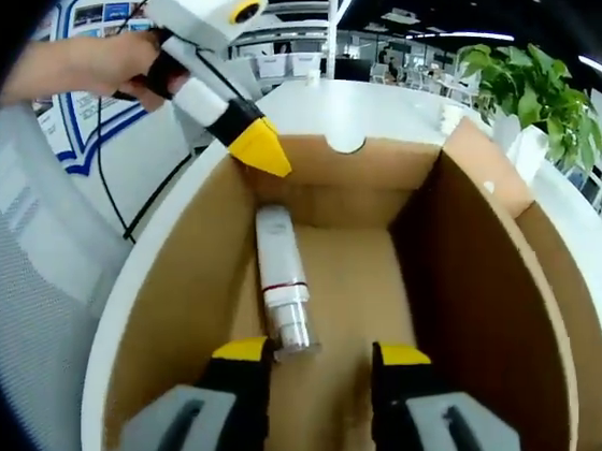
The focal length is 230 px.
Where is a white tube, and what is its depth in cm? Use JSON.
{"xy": [284, 281], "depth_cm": 13.3}
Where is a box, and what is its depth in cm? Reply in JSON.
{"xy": [432, 251], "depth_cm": 15.9}
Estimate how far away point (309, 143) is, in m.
0.15
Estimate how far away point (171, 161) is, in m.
1.70
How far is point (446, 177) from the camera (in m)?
0.14
